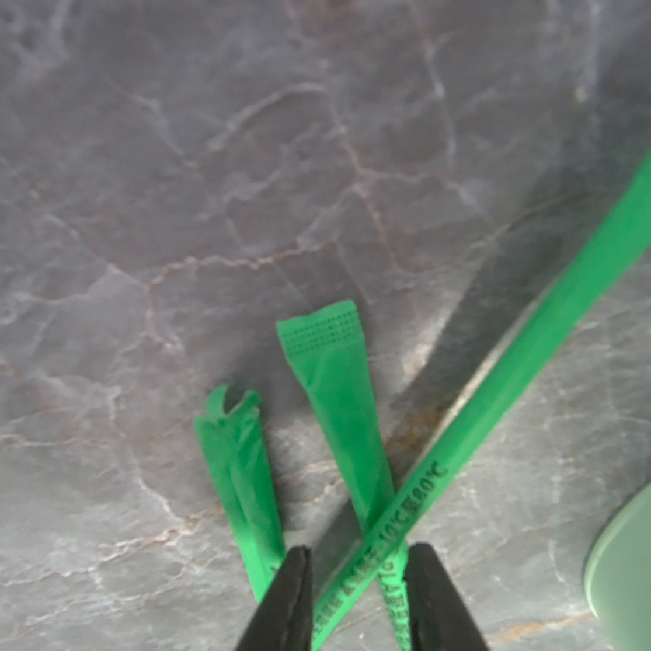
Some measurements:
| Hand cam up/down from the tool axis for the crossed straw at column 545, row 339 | up |
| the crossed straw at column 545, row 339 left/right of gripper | right |
